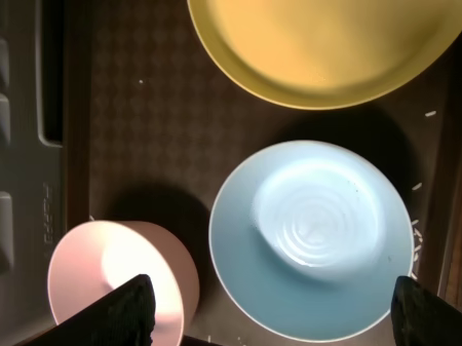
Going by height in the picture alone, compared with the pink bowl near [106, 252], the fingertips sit lower.
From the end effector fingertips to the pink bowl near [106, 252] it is 0.24m.
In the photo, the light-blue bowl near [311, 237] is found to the right of the gripper.
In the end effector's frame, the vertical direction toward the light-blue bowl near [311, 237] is down.
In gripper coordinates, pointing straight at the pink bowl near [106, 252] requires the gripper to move down.
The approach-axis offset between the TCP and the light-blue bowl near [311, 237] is 0.13m.
